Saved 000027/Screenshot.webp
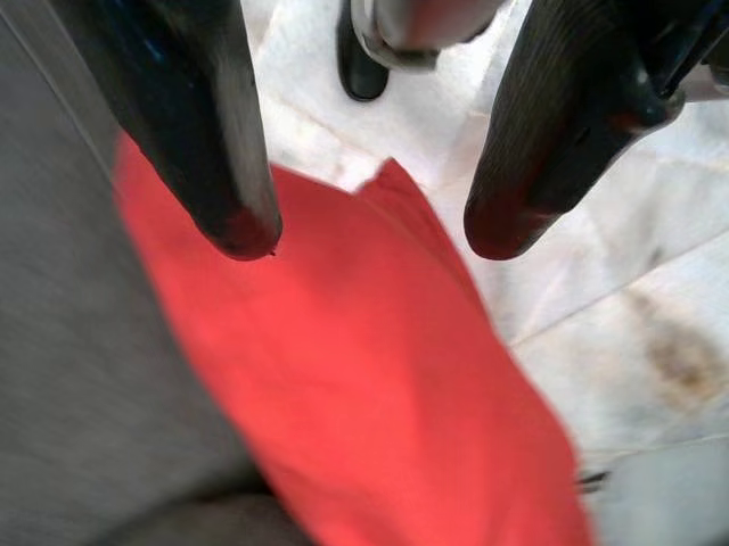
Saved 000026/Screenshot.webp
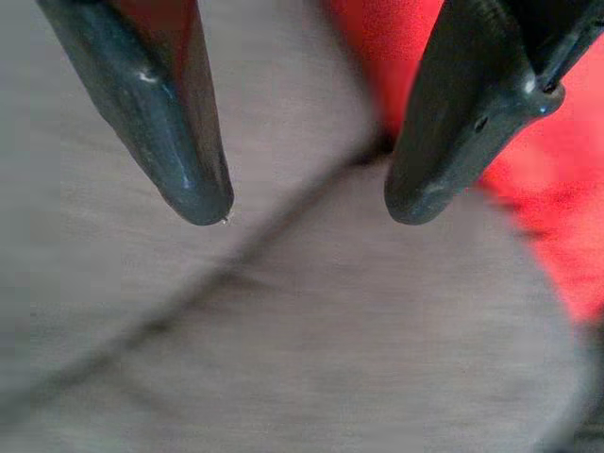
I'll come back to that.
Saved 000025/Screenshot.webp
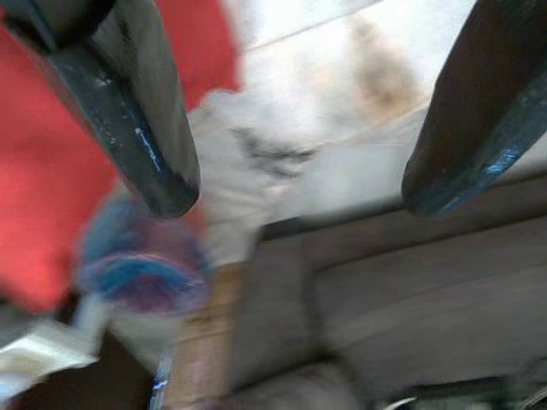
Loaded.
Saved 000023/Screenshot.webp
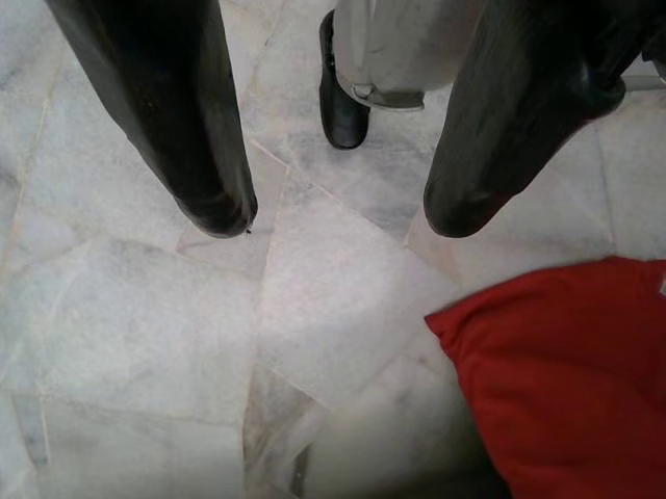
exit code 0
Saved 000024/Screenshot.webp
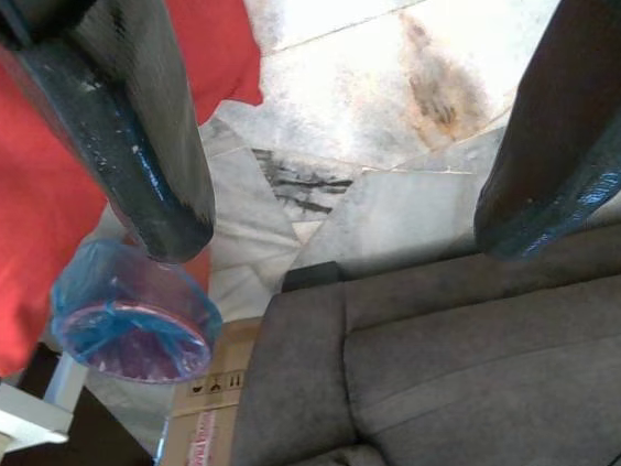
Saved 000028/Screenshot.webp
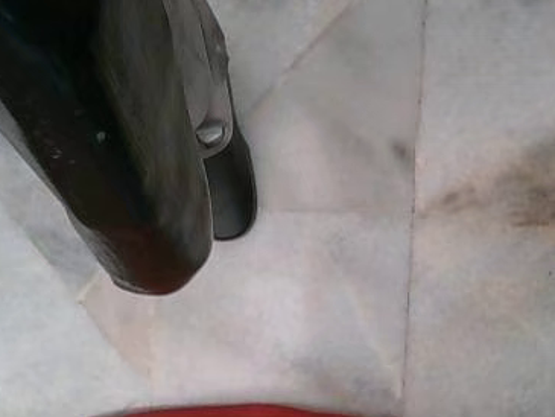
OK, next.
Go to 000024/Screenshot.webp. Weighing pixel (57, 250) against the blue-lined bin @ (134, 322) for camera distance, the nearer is pixel (57, 250).
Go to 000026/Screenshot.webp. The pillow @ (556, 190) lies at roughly 9.1 in from the camera.
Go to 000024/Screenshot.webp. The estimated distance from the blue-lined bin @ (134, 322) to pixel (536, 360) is 27.8 in.
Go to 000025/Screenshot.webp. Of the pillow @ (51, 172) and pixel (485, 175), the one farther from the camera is the pillow @ (51, 172).
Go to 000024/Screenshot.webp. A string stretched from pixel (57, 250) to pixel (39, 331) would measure 3.3 in.
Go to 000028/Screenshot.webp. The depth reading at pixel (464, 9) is 25.3 in.
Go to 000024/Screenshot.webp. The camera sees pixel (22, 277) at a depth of 12.8 in.
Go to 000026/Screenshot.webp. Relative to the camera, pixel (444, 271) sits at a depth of 8.8 in.
